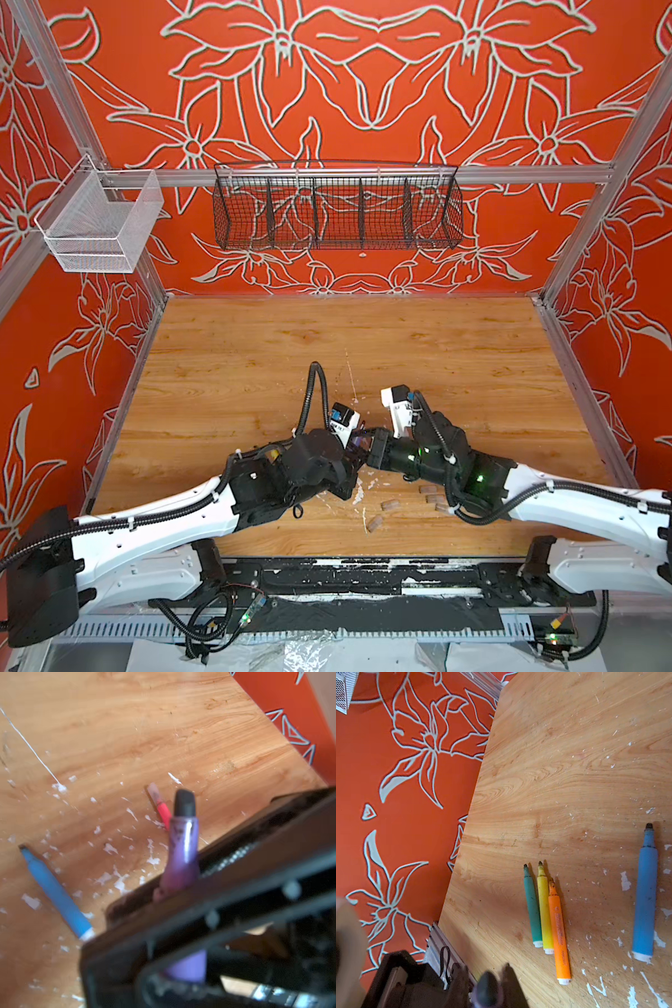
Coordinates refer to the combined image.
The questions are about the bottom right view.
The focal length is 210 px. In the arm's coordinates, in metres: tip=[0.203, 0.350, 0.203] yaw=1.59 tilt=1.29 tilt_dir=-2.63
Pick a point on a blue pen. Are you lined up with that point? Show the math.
Blue pen: pixel (644, 899)
Spot straight below the gripper: (483, 978)
Gap right in the image ~ 0.008 m
Gap up in the image ~ 0.064 m
Image right, in the arm's axes = (cos(yaw), sin(yaw)) = (cos(1.59), sin(1.59)) = (-0.019, 1.000)
Image up, in the arm's axes = (-sin(yaw), cos(yaw)) = (-1.000, -0.019)
Move = gap right * image right + gap up * image up = 0.008 * (-0.019, 1.000) + 0.064 * (-1.000, -0.019) = (-0.064, 0.007) m
Goal = tip + move = (0.203, 0.350) + (-0.064, 0.007) = (0.139, 0.357) m
Length of the move = sqrt((-0.064)**2 + 0.007**2) = 0.064 m
Lined up (within 0.02 m)? 0.064 >= 0.02, so no
